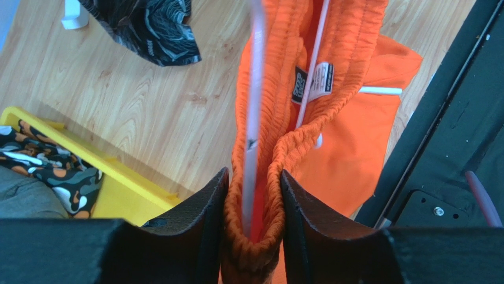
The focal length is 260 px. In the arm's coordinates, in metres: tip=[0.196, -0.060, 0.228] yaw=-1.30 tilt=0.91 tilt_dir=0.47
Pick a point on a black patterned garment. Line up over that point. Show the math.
Black patterned garment: pixel (142, 23)
Spot straight below the gripper: (254, 177)
Gap right in the image ~ -0.220 m
Gap up in the image ~ 0.200 m
Image right, in the arm's axes = (cos(yaw), sin(yaw)) = (cos(-1.30), sin(-1.30)) = (0.267, -0.964)
Image up, in the arm's axes = (-sin(yaw), cos(yaw)) = (0.964, 0.267)
Move = gap right * image right + gap up * image up = -0.220 * (0.267, -0.964) + 0.200 * (0.964, 0.267) = (0.134, 0.265) m
Goal = tip + move = (0.196, -0.060) + (0.134, 0.265) = (0.330, 0.205) m
Distance to move = sqrt(0.134**2 + 0.265**2) = 0.297 m
Lined up before the move (within 0.02 m)? 0.297 >= 0.02, so no
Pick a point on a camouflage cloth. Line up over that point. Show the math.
Camouflage cloth: pixel (34, 156)
Spot straight below the gripper: (254, 177)
Gap right in the image ~ -0.388 m
Gap up in the image ~ 0.000 m
Image right, in the arm's axes = (cos(yaw), sin(yaw)) = (cos(-1.30), sin(-1.30)) = (0.267, -0.964)
Image up, in the arm's axes = (-sin(yaw), cos(yaw)) = (0.964, 0.267)
Move = gap right * image right + gap up * image up = -0.388 * (0.267, -0.964) + 0.000 * (0.964, 0.267) = (-0.104, 0.374) m
Goal = tip + move = (0.196, -0.060) + (-0.104, 0.374) = (0.092, 0.314) m
Distance to move = sqrt((-0.104)**2 + 0.374**2) = 0.388 m
Lined up before the move (within 0.02 m)? 0.388 >= 0.02, so no
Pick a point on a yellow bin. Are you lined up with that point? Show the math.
Yellow bin: pixel (134, 200)
Spot straight below the gripper: (254, 177)
Gap right in the image ~ -0.262 m
Gap up in the image ~ -0.074 m
Image right, in the arm's axes = (cos(yaw), sin(yaw)) = (cos(-1.30), sin(-1.30)) = (0.267, -0.964)
Image up, in the arm's axes = (-sin(yaw), cos(yaw)) = (0.964, 0.267)
Move = gap right * image right + gap up * image up = -0.262 * (0.267, -0.964) + (-0.074) * (0.964, 0.267) = (-0.141, 0.233) m
Goal = tip + move = (0.196, -0.060) + (-0.141, 0.233) = (0.055, 0.173) m
Distance to move = sqrt((-0.141)**2 + 0.233**2) = 0.272 m
Lined up (within 0.02 m)? 0.272 >= 0.02, so no
